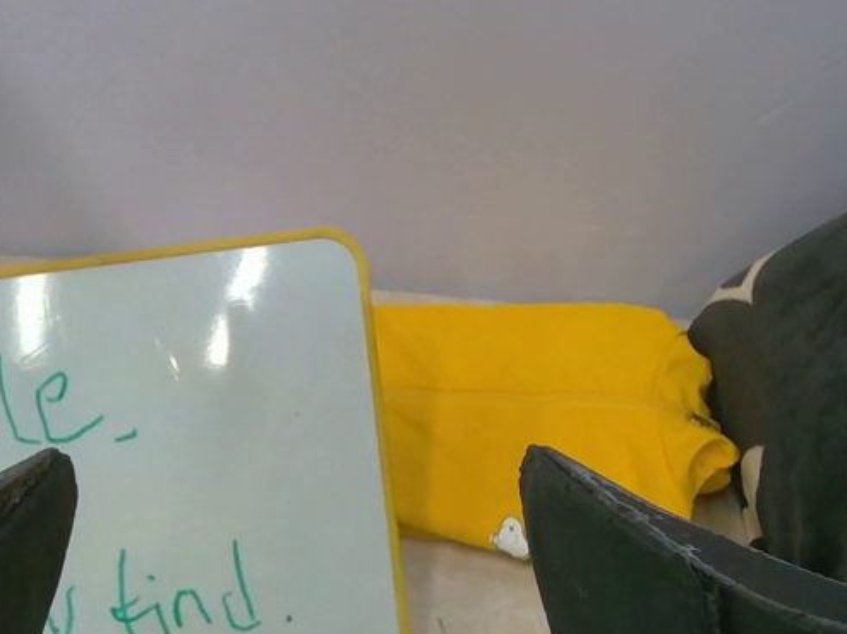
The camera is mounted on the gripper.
[INFO] fingertips to the whiteboard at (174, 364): 0.292 m
